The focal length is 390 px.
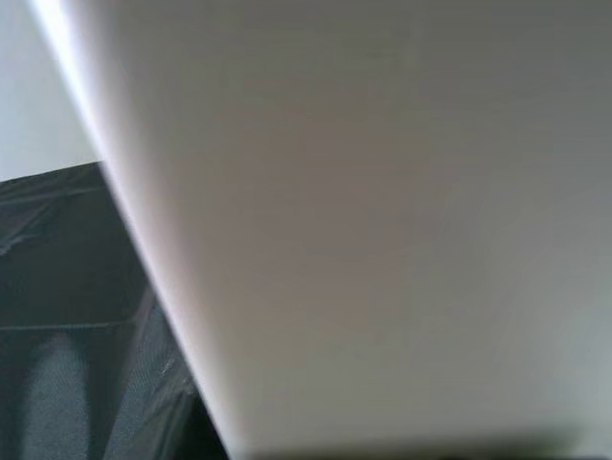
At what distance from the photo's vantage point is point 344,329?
0.055m

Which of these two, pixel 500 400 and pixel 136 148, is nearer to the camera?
pixel 136 148

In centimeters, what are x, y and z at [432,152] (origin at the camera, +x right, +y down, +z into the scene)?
(1.4, -0.9, 4.2)

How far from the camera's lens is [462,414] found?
0.066 meters

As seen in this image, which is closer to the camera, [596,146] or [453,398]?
[596,146]

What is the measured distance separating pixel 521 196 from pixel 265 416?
5.4cm

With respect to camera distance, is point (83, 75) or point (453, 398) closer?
point (83, 75)

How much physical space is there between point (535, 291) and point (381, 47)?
3.8cm

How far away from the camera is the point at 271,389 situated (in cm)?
6.4

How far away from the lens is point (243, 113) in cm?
4.0

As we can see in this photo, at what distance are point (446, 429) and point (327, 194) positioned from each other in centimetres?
5.1

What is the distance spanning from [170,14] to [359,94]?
20 mm

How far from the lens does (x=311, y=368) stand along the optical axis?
61 millimetres

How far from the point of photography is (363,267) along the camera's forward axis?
0.049 metres

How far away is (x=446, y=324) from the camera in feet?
0.178

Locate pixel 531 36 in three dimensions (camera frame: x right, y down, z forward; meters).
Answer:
(0.024, -0.021, 0.041)

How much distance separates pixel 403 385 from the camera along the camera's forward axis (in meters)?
0.062

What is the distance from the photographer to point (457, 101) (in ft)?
0.130

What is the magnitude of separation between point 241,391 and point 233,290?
22mm

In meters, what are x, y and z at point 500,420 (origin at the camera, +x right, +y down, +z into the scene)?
(0.034, 0.033, 0.067)
